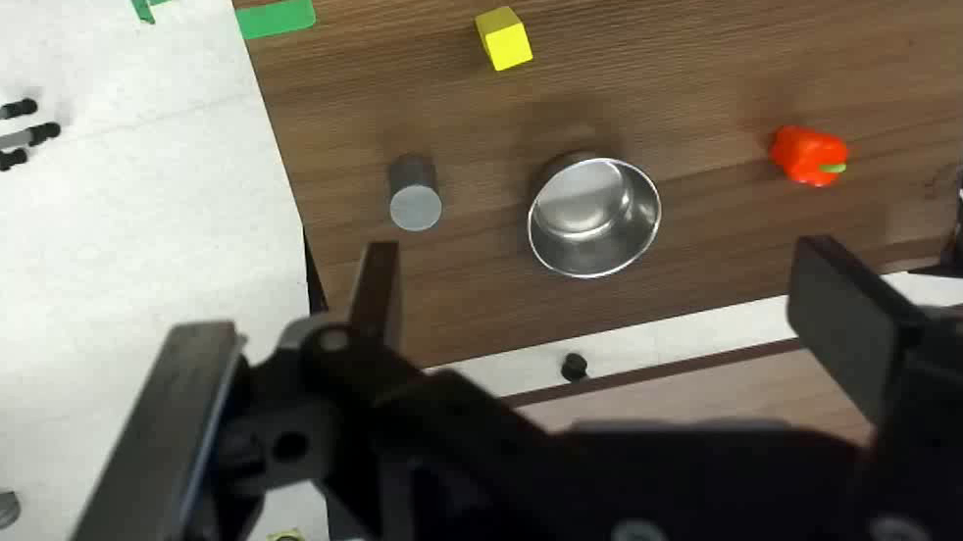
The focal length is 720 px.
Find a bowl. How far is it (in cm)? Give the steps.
Position in the image: (592, 219)
Edges: (528, 218), (660, 218)
Apparent span = 660 − 528 = 132 px
Actual span ≈ 12.4 cm
Depth = focal length × actual span ÷ apparent span = 720 × 12.4 ÷ 132 = 67.6 cm
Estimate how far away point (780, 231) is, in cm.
72.1
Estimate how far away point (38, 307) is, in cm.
147.3
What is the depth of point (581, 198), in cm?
69.0
